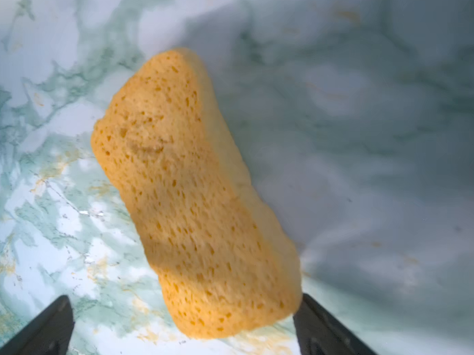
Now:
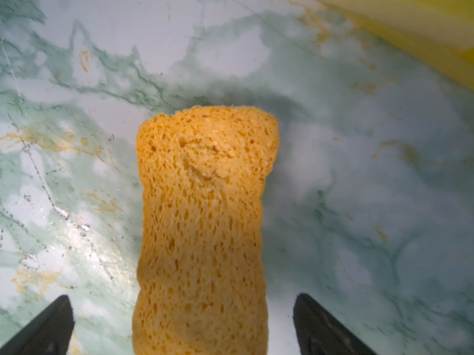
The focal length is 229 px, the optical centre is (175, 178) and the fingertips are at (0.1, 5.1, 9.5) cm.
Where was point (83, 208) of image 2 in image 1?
[92, 200]
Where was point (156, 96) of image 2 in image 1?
[81, 81]
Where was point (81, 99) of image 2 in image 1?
[50, 126]
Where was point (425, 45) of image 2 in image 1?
out of view
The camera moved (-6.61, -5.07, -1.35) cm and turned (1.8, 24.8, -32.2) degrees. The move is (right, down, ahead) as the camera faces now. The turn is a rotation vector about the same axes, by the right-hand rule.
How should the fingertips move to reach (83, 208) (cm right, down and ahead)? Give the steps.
Same point in image 1: (92, 200)
Lens distortion: small
With the camera's turn undone = (92, 200) rotated by (-1.8, -24.8, 32.2) degrees = (-46, 119)
Disparity in x = -46 − 83 = -129 px
Pixels from centre = -46 − 175 = -221 px
Depth = (focal length × move right − pixels from centre × move ahead) / disparity = (229 × (-6.61) − (-221) × (-1.35)) / (-129) = (-1513.69 − 298.35) / (-129) = -1812.04 / (-129) = 14.0 cm
Right of the camera = (x − centre x) × depth / focal length = (83 − 175) × 14.0 / 229 = -5.6 cm
Down from the camera = (y − centre y) × depth / focal length = (208 − 178) × 14.0 / 229 = 1.8 cm
From the fingertips = (right, down, depth) − fingertips = (-5.6, 1.8, 14.0) − (0.1, 5.1, 9.5) = (-5.7, -3.3, 4.5) cm
Between the fingers? no
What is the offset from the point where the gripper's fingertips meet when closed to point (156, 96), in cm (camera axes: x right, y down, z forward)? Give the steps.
Same point in image 1: (81, 81)
Lens distortion: small
With the camera's turn undone = (81, 81) rotated by (-1.8, -24.8, 32.2) degrees = (34, -9)
Disparity in x = 34 − 156 = -122 px
Pixels from centre = 34 − 175 = -141 px
Depth = (focal length × move right − pixels from centre × move ahead) / disparity = (229 × (-6.61) − (-141) × (-1.35)) / (-122) = (-1513.69 − 190.35) / (-122) = -1704.04 / (-122) = 14.0 cm
Right of the camera ≈ -1.1 cm
Down from the camera ≈ -4.7 cm
From the fingertips = (right, down, depth) − fingertips = (-1.1, -4.7, 14.0) − (0.1, 5.1, 9.5) = (-1.2, -9.8, 4.5) cm
Between the fingers? no
